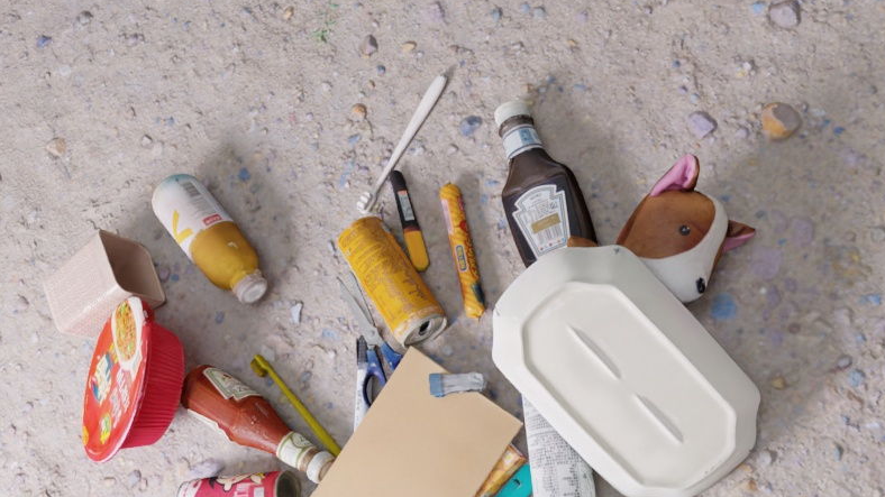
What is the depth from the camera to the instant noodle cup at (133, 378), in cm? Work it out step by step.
Edges: (137, 297), (102, 462)
Physical size parallel to the image plane ≈ 19.5 cm
Size in the image = sqrt((137 - 102)^2 + (462 - 297)^2) = 169 px
Focal length ≈ 1030 px
Depth = focal length * physical size / size in the image = 1030 * 19.5 / 169 = 118.8 cm
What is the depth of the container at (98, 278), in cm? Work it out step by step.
Edges: (48, 307), (151, 257)
Physical size parallel to the image plane ≈ 13.9 cm
Size in the image = sqrt((151 - 48)^2 + (307 - 257)^2) = 114 px
Depth = focal length * physical size / size in the image = 1030 * 13.9 / 114 = 125.6 cm
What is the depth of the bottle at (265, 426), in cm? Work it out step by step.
Edges: (185, 377), (327, 471)
Physical size parallel to the image plane ≈ 18.9 cm
Size in the image = sqrt((327 - 185)^2 + (471 - 377)^2) = 170 px
Depth = focal length * physical size / size in the image = 1030 * 18.9 / 170 = 114.5 cm
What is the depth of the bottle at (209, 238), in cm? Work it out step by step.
Edges: (163, 180), (261, 299)
Physical size parallel to the image plane ≈ 18.2 cm
Size in the image = sqrt((261 - 163)^2 + (299 - 180)^2) = 154 px
Depth = focal length * physical size / size in the image = 1030 * 18.2 / 154 = 121.7 cm
